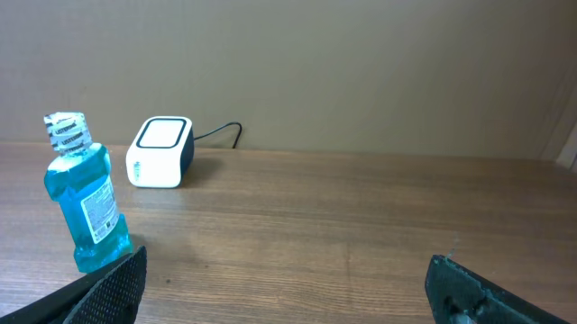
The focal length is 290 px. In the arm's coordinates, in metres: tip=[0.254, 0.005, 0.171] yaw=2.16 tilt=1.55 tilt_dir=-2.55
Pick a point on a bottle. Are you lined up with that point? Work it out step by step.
Bottle: at (77, 178)
Going straight down, the gripper lands: below the image
Offset right in the image ≈ -0.197 m
Offset up in the image ≈ 0.168 m
Image right, in the arm's axes = (cos(yaw), sin(yaw)) = (cos(2.16), sin(2.16)) = (-0.556, 0.831)
Image up, in the arm's axes = (-sin(yaw), cos(yaw)) = (-0.831, -0.556)
Move = offset right × image right + offset up × image up = -0.197 × (-0.556, 0.831) + 0.168 × (-0.831, -0.556) = (-0.030, -0.257) m
New position = tip + move = (0.254, 0.005) + (-0.030, -0.257) = (0.224, -0.252) m
Distance to move = √((-0.030)² + (-0.257)²) = 0.259 m
Lined up (within 0.02 m)? 0.259 ≥ 0.02, so no
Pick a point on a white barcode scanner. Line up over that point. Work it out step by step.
White barcode scanner: at (160, 151)
Going straight down, the gripper lands: below the image
Offset right in the image ≈ -0.202 m
Offset up in the image ≈ 0.362 m
Image right, in the arm's axes = (cos(yaw), sin(yaw)) = (cos(2.16), sin(2.16)) = (-0.556, 0.831)
Image up, in the arm's axes = (-sin(yaw), cos(yaw)) = (-0.831, -0.556)
Move = offset right × image right + offset up × image up = -0.202 × (-0.556, 0.831) + 0.362 × (-0.831, -0.556) = (-0.189, -0.369) m
New position = tip + move = (0.254, 0.005) + (-0.189, -0.369) = (0.065, -0.364) m
Distance to move = √((-0.189)² + (-0.369)²) = 0.415 m
Already lined up (within 0.02 m)? 0.415 ≥ 0.02, so no
